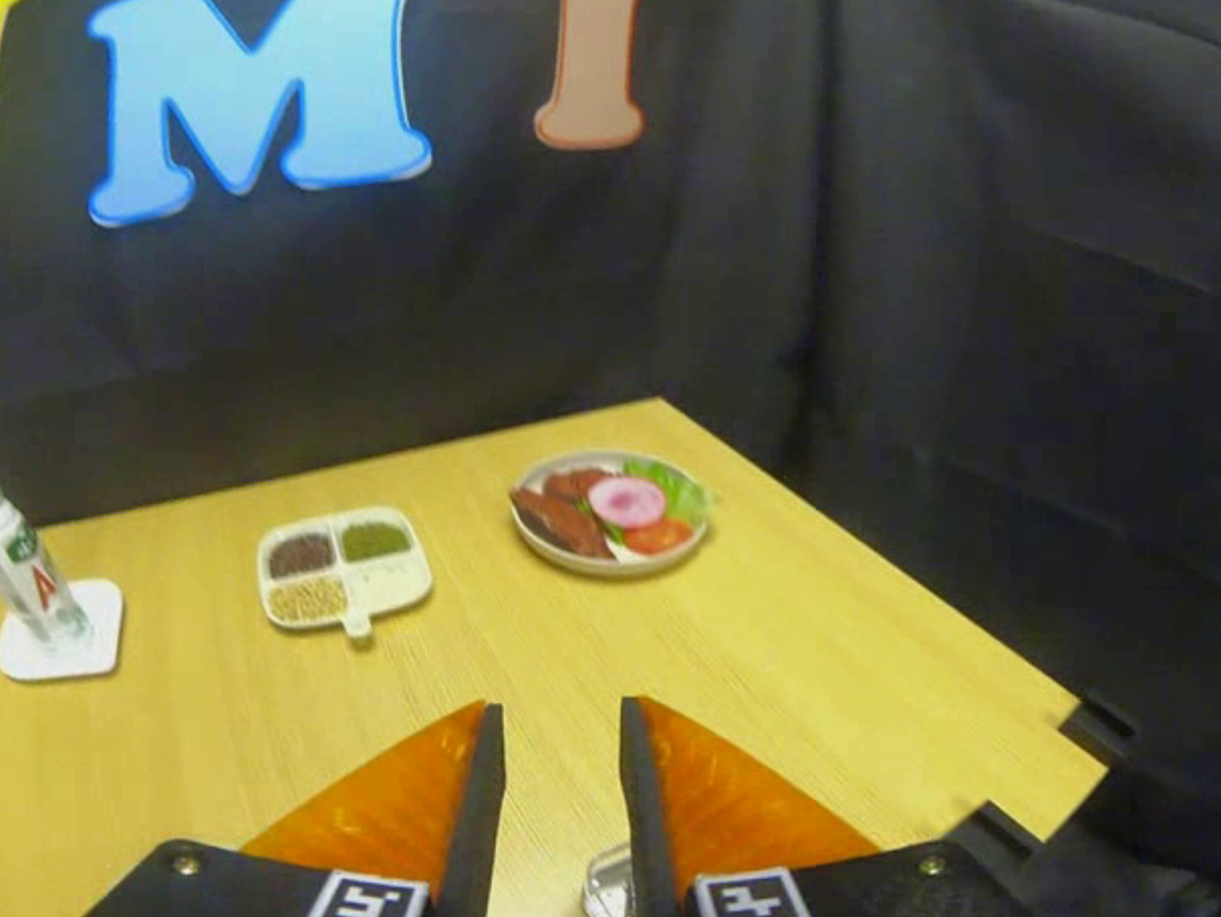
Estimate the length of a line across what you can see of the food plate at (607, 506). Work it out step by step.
True size ≈ 20.4 cm
Opposite edges: (512, 513), (710, 513)
Apparent size = 710 − 512 = 198 px
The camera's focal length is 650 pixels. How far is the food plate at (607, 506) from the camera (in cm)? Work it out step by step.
Depth = focal length × true size ÷ apparent size = 650 × 20.4 ÷ 198 = 67.0 cm
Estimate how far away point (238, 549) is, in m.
0.578
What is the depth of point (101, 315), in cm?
50.3
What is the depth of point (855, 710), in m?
0.432
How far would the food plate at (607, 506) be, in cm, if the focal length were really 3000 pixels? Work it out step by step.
Depth = focal length × true size ÷ apparent size = 3000 × 20.4 ÷ 198 = 309.1 cm
